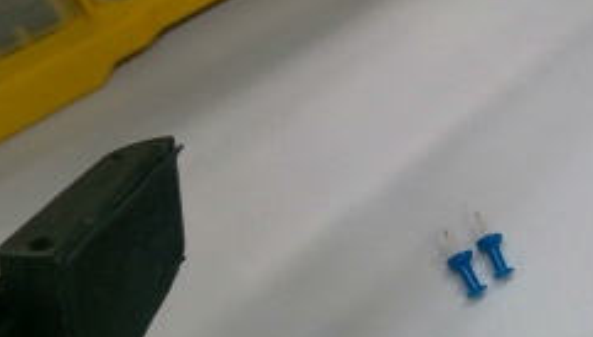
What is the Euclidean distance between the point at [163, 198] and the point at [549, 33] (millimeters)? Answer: The distance is about 197 millimeters.
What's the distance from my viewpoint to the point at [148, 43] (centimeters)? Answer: Around 22.9 centimeters.
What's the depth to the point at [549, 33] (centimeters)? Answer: It's roughly 22.3 centimeters from the lens.
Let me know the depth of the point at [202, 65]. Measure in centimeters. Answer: The camera is 23.2 centimeters from the point at [202, 65].
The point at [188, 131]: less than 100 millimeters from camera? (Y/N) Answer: N
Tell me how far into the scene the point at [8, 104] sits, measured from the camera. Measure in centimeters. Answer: 20.9 centimeters, roughly.
